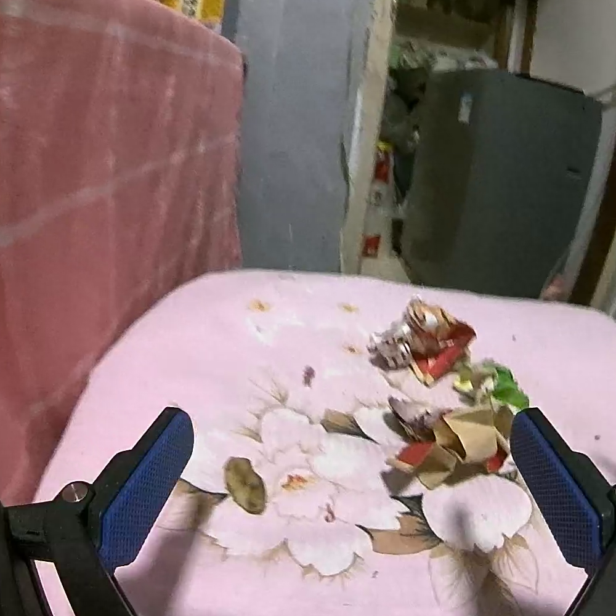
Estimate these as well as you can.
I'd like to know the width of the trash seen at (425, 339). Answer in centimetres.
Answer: 5.1
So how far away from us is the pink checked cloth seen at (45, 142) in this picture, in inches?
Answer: 5.2
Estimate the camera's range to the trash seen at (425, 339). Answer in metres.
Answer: 0.242
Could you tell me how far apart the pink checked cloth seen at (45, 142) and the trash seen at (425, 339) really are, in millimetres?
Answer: 253
